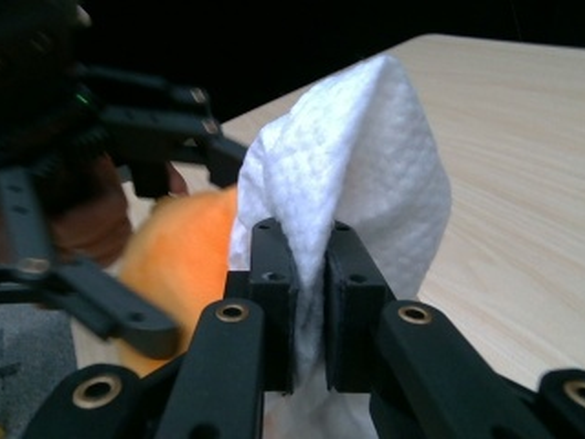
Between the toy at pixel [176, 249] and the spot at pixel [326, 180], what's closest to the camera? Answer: spot at pixel [326, 180]
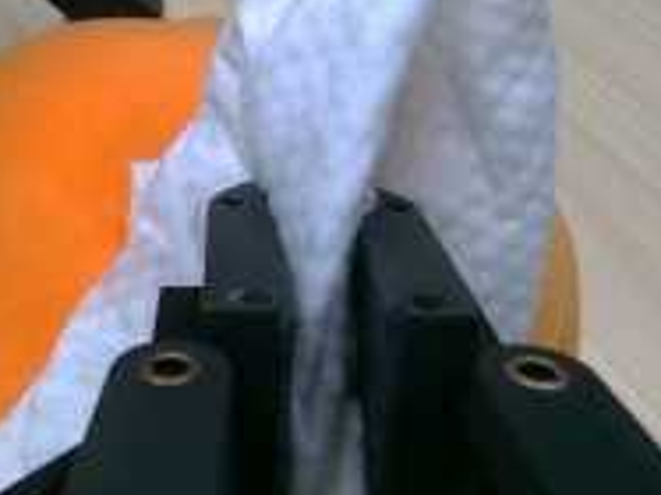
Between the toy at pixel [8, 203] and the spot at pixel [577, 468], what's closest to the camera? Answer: spot at pixel [577, 468]
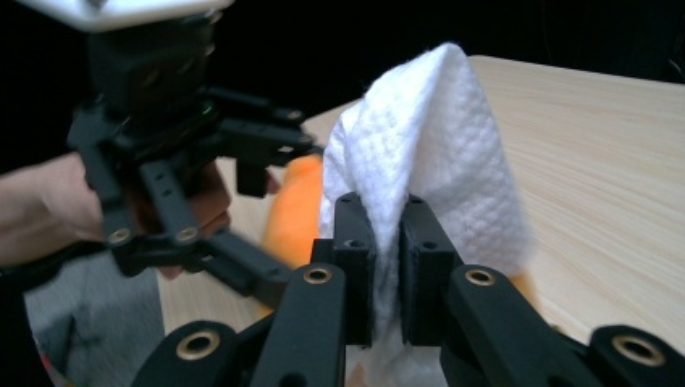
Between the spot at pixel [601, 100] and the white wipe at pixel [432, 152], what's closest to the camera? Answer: white wipe at pixel [432, 152]
